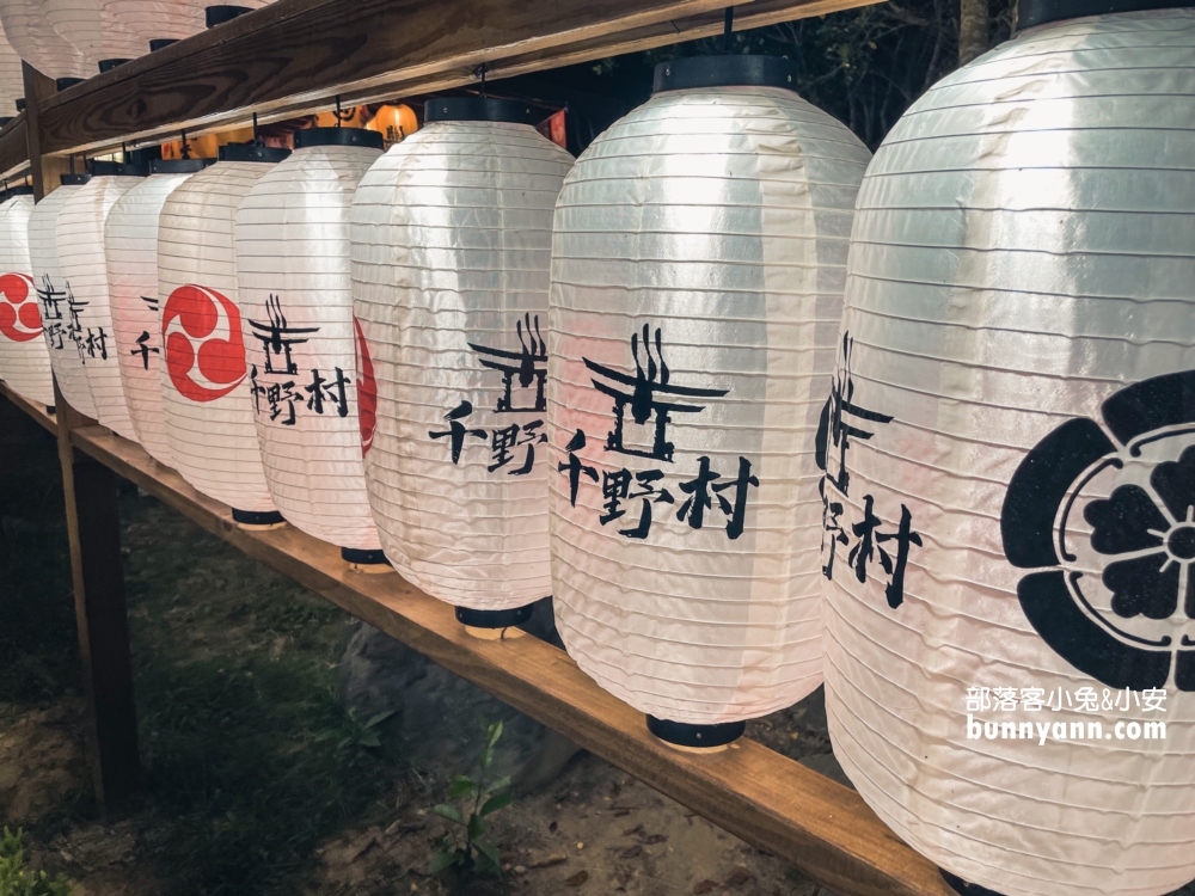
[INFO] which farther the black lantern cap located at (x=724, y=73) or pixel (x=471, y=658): Pixel (x=471, y=658)
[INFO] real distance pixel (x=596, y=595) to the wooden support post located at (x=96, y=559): 199.8cm
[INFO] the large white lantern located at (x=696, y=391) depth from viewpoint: 93.0cm
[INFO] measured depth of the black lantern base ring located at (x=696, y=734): 109.0cm
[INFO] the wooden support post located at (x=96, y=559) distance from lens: 270.4cm
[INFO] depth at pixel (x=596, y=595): 103.0cm
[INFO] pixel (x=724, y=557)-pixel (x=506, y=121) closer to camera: Pixel (x=724, y=557)
